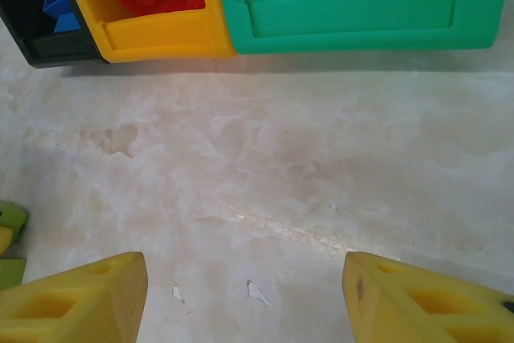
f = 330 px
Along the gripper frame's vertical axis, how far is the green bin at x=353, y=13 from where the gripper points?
You'd move 2.4 in up.
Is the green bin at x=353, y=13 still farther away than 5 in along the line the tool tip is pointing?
Nope
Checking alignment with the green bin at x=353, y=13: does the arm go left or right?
For the green bin at x=353, y=13, it's right.
